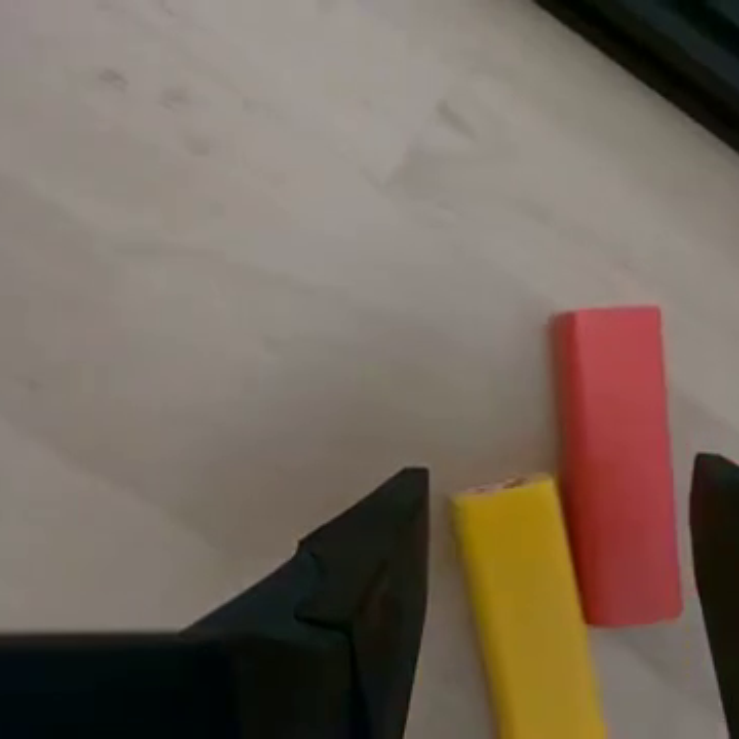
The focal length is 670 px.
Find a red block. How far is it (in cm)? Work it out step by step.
Location: (616, 479)
Edge pixels: (604, 308), (628, 625)
Span in pixels = √((628 − 604)² + (625 − 308)²) = 318 px
True span ≈ 7.3 cm
Depth = focal length × true span / span in pixels = 670 × 7.3 / 318 = 15.4 cm
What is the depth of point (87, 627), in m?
0.15
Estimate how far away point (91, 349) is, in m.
0.15
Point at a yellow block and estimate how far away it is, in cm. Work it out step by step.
Location: (508, 514)
Edge pixels: (476, 626), (578, 604)
Span in pixels = √((578 − 476)² + (626 − 604)²) = 104 px
True span ≈ 2.4 cm
Depth = focal length × true span / span in pixels = 670 × 2.4 / 104 = 15.5 cm
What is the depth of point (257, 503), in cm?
15.7
